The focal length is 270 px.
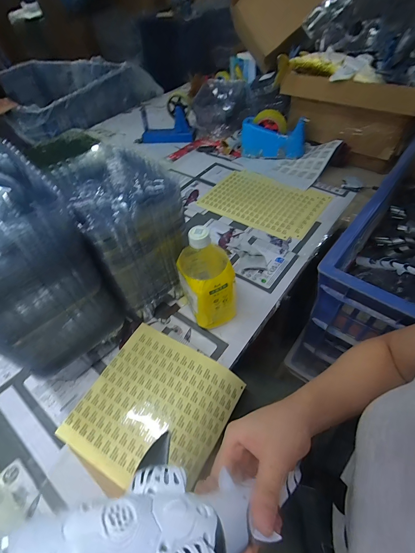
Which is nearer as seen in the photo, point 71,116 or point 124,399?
point 124,399

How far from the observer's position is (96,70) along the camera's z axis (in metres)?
1.40

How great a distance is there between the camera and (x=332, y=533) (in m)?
0.36

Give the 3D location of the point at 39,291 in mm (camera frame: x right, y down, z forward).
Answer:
(-201, 18, 319)

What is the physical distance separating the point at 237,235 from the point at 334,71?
0.53m

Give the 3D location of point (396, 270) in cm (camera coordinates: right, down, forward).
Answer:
(41.3, -1.4, 58.5)

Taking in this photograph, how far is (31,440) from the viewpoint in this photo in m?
0.40

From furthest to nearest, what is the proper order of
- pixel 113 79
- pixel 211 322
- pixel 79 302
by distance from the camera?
pixel 113 79
pixel 211 322
pixel 79 302

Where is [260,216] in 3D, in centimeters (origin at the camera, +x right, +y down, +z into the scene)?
(14.0, -15.9, 71.3)

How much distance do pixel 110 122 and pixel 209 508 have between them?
4.260ft

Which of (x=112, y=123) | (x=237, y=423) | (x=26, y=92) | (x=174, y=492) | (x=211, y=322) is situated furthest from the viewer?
(x=26, y=92)

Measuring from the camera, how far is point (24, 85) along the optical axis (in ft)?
5.24

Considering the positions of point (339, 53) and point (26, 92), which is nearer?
point (339, 53)

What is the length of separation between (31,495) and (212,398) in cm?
26.8

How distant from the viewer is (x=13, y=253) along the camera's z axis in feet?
0.89

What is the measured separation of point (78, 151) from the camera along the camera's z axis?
991mm

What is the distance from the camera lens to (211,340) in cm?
49.2

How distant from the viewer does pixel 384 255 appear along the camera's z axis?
2.090ft

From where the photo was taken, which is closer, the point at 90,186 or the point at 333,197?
the point at 90,186

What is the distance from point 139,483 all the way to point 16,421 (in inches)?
13.65

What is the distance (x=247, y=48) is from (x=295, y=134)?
1.032 ft

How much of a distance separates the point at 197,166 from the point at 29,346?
722 mm

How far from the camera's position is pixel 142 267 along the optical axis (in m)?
0.43
